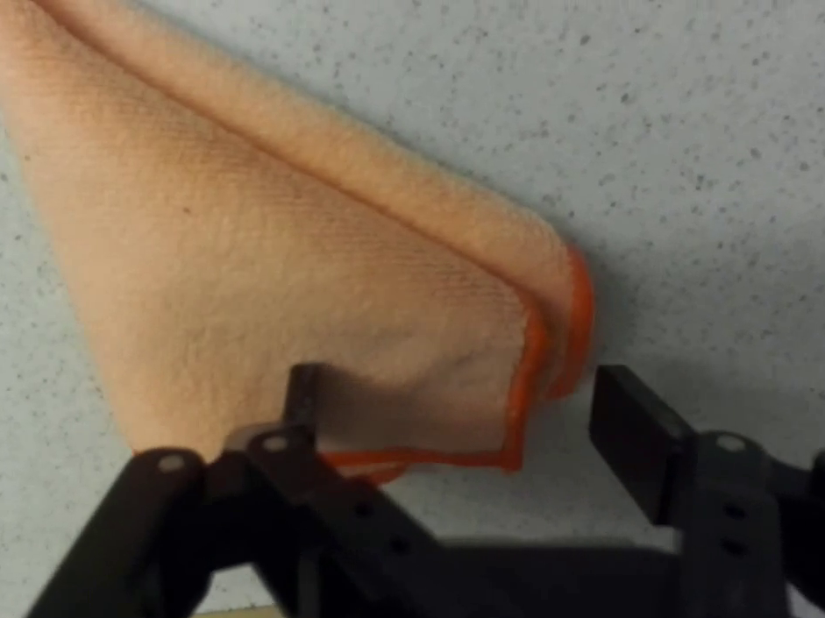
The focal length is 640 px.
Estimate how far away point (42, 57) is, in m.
0.15
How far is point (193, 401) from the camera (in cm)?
16.5
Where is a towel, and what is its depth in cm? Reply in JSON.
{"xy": [271, 246], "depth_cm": 15.0}
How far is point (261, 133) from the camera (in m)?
0.15
